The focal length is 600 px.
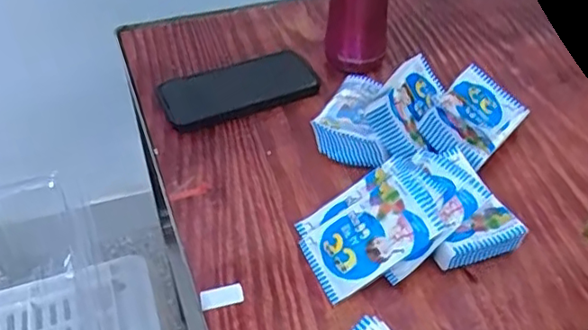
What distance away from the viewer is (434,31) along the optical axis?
75.1 cm

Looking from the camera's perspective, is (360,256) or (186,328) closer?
(360,256)

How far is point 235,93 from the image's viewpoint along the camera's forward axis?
64.1 centimetres

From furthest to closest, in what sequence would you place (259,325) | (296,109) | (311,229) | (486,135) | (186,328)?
(186,328)
(296,109)
(486,135)
(311,229)
(259,325)

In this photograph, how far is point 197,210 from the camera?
1.747 feet

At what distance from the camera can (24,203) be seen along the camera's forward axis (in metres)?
1.140

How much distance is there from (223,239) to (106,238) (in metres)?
0.874

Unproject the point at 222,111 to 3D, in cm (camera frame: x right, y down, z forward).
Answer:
(-7.4, -5.5, 62.9)

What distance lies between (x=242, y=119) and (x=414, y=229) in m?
0.239

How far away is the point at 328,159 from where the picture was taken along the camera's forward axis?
22.18 inches

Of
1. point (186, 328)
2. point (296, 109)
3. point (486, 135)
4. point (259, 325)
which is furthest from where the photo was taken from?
point (186, 328)

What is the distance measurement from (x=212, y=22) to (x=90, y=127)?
1.296 feet

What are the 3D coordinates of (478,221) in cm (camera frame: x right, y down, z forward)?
(14.9, 4.6, 48.4)

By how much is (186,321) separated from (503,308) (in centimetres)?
81.8

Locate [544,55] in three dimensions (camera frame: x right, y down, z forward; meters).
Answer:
(0.290, -0.127, 0.696)

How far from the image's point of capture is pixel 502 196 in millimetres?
539

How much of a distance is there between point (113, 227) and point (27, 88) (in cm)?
47.7

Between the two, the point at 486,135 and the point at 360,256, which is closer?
the point at 360,256

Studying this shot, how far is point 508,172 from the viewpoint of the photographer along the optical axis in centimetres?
56.9

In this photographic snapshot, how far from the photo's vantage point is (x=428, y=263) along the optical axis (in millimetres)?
473

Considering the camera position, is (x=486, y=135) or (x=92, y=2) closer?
(x=486, y=135)

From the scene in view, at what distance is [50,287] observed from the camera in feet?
2.427

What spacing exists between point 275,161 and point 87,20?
1.027ft
